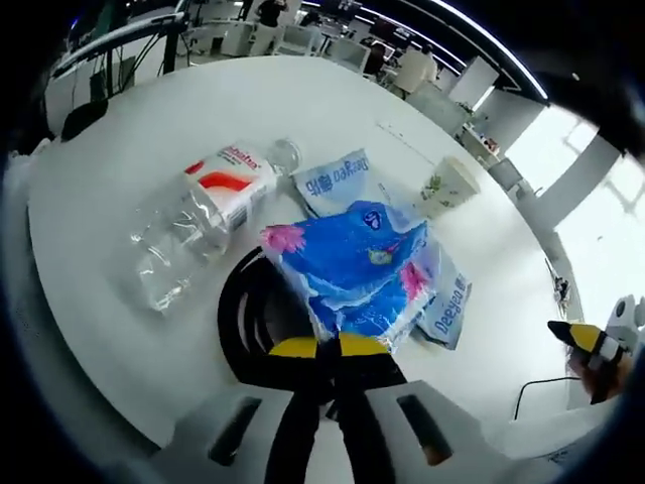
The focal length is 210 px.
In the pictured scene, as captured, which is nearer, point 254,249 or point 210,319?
point 210,319

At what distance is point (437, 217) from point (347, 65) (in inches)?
102.60

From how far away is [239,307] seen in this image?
12.1cm

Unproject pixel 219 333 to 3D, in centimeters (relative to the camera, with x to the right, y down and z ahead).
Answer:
(-6.6, 5.6, 10.7)

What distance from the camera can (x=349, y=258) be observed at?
12.8 centimetres

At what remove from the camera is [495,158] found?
241.1cm

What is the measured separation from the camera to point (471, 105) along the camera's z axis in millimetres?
3756

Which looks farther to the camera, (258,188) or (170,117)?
(170,117)

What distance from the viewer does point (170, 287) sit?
100 millimetres

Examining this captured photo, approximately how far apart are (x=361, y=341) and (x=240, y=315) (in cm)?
7.5

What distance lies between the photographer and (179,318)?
0.345ft

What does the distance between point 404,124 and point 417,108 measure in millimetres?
1083

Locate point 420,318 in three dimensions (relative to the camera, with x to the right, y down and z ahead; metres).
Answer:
(0.079, 0.067, 0.162)

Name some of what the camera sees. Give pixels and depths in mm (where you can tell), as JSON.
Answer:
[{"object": "pale blue packet", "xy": [443, 303], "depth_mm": 182}, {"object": "worktop", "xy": [121, 141]}, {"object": "blue tissue pack", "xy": [355, 270], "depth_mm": 125}, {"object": "plastic bottle", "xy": [197, 217], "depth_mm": 99}, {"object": "white table", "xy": [121, 161]}]

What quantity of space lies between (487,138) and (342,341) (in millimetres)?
4103

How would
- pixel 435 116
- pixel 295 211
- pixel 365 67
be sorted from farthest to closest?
pixel 365 67, pixel 435 116, pixel 295 211

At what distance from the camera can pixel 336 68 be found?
0.702 meters

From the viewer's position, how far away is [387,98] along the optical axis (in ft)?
2.183
